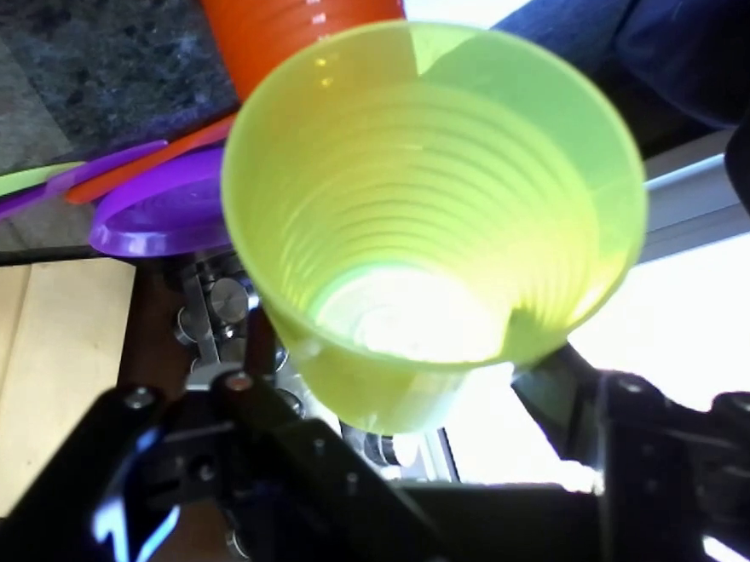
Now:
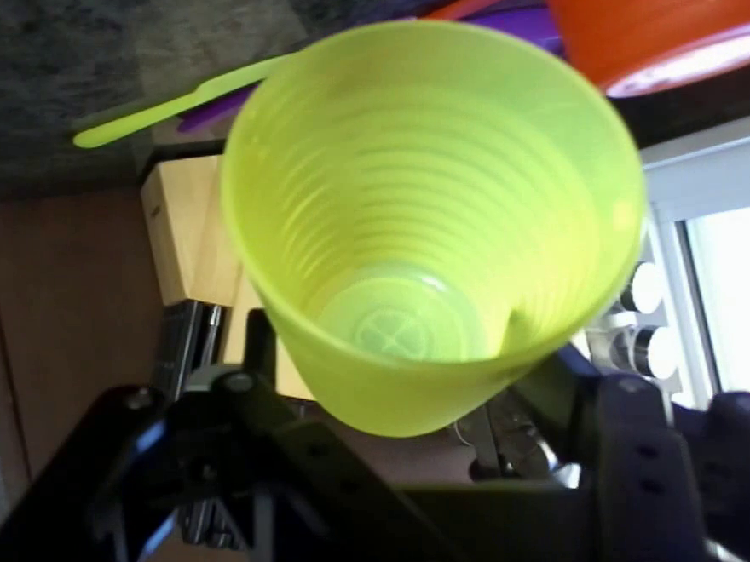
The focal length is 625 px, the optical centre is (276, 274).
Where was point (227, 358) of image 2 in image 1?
out of view
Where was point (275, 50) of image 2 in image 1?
[35, 161]
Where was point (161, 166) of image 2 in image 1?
out of view
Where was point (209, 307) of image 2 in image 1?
out of view
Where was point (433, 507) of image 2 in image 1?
on the gripper
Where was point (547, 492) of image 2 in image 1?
on the gripper
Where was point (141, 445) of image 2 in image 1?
on the gripper
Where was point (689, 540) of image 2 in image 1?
on the gripper
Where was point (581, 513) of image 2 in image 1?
on the gripper
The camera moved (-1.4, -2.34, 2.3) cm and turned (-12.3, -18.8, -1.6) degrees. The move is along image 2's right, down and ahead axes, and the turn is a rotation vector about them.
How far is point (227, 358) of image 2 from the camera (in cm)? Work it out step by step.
Match in image 1: out of view, so can't triangulate
Depth by eye ≈ 50.2 cm
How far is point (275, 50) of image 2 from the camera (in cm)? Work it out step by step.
Match in image 1: (35, 161)
Lens distortion: small
Corrected for the turn = (35, 161) rotated by (12.3, 18.8, 1.6) degrees = (249, 23)
Parallax in y = 23 − 50 = -27 px
Pixels from centre = 23 − 274 = -251 px
Depth = (focal length × move down − pixels from centre × move ahead) / parallax = (625 × (-2.34) − (-251) × 2.3) / (-27) = (-1462.5 − (-577.3)) / (-27) = -885.2 / (-27) = 32.8 cm
